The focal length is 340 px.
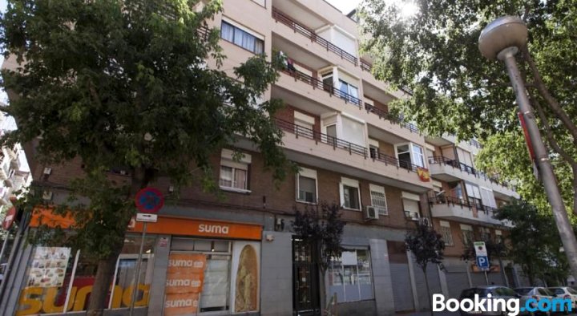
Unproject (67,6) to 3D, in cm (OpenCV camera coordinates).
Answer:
(-419, -288, 640)

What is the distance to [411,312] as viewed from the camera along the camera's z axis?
17125 mm

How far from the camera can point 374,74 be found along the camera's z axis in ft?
46.3

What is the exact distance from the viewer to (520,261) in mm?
22484

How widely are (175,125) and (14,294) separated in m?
6.32

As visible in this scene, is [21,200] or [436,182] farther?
[436,182]

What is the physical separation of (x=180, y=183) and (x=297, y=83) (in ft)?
31.4

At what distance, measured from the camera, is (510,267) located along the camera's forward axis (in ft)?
89.9

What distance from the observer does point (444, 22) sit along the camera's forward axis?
11766 millimetres

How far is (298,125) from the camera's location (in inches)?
625

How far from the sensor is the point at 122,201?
6.67 m

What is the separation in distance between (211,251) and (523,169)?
14.9 meters

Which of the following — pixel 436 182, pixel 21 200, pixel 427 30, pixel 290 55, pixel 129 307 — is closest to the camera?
pixel 21 200

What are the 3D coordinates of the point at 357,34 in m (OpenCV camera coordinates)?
(4.22, -7.63, 20.80)

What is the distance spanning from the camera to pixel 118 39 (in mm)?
6695

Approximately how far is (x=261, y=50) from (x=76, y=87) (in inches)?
396

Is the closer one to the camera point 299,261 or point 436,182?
point 299,261

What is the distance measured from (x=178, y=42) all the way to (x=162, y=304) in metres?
7.63

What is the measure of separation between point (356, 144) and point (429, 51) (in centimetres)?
640

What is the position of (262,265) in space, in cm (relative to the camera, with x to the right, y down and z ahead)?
(-97, 400, 1251)

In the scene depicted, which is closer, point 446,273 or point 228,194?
point 228,194

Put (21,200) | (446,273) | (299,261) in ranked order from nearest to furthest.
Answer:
(21,200) < (299,261) < (446,273)

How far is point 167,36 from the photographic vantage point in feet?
23.3
